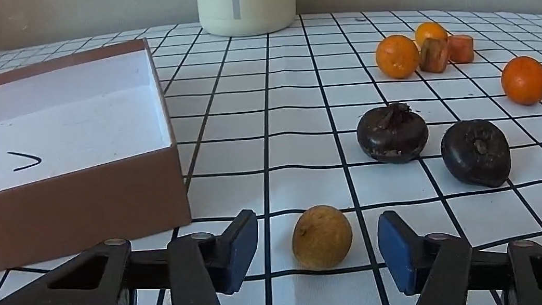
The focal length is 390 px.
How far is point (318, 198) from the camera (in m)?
0.212
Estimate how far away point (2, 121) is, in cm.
28.6
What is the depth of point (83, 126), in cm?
28.3
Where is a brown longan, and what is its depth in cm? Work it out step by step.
Position in the image: (322, 237)
Opposite edges: (322, 205), (322, 270)
Apparent span = 270 - 205 = 65 px
Actual span: about 2.8 cm
Depth = focal length * actual span / apparent span = 390 * 2.8 / 65 = 16.8 cm
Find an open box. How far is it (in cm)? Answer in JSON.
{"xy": [58, 183], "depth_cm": 14.7}
